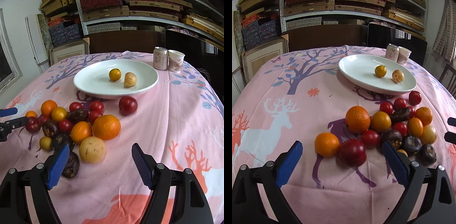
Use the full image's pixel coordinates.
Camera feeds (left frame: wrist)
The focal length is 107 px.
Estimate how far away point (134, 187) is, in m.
0.119
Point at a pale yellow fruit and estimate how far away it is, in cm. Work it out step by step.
Position in the image: (92, 149)
Opposite edges: (79, 148), (106, 151)
Size in pixels = √((106 − 79)² + (151 − 148)²) = 27 px
Actual size ≈ 4.0 cm
Distance = focal length × actual size ÷ size in pixels = 107 × 4.0 ÷ 27 = 15.9 cm
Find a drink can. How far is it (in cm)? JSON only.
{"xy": [160, 59], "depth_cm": 31.4}
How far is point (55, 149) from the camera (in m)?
0.168
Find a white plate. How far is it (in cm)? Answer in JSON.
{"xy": [93, 83], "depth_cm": 32.2}
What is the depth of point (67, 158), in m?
0.108
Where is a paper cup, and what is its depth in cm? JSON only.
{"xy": [176, 60], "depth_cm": 28.2}
